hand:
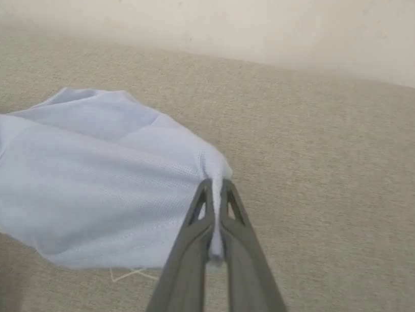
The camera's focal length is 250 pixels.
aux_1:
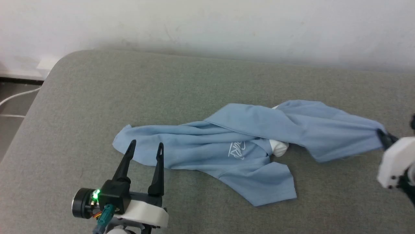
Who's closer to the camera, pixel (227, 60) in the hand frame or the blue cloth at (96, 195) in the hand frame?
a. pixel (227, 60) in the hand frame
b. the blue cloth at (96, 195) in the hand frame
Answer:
b
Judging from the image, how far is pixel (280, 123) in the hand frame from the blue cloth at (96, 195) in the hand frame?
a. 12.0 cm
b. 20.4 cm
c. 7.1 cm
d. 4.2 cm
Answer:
b
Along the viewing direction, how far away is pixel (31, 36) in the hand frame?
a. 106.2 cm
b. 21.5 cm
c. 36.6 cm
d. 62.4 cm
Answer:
c
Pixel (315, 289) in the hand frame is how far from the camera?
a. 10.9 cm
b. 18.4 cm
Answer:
b
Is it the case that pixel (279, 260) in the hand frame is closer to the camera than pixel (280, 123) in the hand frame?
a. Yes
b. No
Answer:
a
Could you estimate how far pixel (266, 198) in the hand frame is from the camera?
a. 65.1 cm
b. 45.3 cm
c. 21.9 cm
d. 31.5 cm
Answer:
c
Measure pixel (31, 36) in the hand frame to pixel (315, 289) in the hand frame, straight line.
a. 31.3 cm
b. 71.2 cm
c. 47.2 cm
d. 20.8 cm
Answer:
c
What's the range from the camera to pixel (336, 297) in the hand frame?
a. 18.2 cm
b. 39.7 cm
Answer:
a
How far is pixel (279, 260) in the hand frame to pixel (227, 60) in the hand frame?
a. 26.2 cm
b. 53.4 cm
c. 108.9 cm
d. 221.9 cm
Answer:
a
